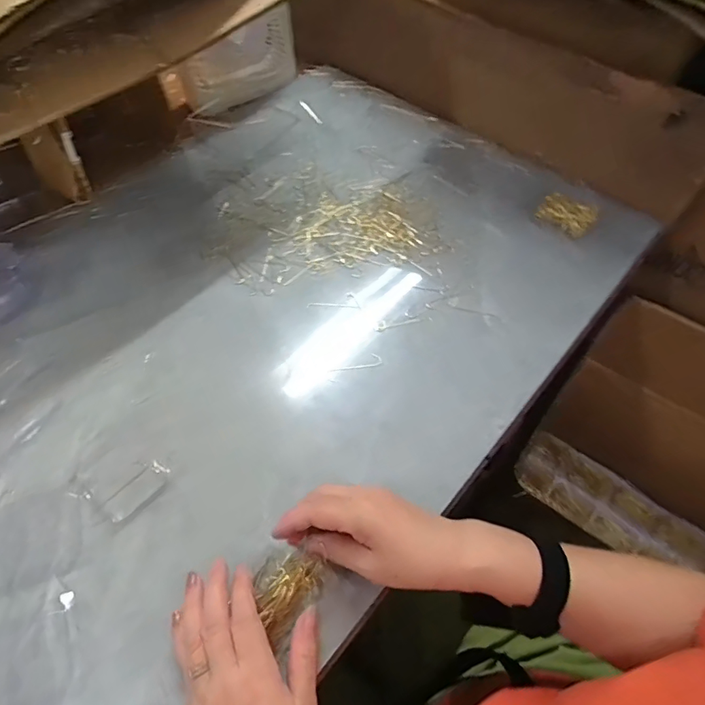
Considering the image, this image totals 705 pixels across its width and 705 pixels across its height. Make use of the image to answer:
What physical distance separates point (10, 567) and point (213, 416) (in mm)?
198

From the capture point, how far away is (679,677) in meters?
0.249

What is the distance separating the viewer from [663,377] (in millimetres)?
684

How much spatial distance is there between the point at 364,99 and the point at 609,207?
42.3 cm

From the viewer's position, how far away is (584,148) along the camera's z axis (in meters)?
0.702

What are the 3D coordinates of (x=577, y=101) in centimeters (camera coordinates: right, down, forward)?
(32.2, -35.9, 66.8)

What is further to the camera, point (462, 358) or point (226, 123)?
point (226, 123)

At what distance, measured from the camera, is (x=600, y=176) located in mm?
702

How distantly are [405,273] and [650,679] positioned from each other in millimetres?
412

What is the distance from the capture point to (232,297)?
1.751 feet

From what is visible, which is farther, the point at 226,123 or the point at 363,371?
the point at 226,123

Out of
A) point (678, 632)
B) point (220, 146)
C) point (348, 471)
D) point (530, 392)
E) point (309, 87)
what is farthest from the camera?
point (309, 87)

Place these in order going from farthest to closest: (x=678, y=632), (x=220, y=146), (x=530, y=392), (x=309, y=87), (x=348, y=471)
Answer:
(x=309, y=87) → (x=220, y=146) → (x=530, y=392) → (x=348, y=471) → (x=678, y=632)

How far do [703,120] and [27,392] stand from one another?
81.3 centimetres

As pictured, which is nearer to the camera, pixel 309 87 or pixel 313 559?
pixel 313 559

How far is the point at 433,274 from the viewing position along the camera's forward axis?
0.553 meters

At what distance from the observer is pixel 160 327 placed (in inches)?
19.95

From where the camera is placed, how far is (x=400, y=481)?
425mm

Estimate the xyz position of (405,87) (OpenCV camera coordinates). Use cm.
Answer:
(9.5, -47.9, 84.2)

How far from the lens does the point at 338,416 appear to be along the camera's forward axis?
46.0 centimetres

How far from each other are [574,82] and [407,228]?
33.1 cm

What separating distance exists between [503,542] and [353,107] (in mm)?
686

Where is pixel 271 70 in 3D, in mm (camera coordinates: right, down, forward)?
(-139, -481, 795)
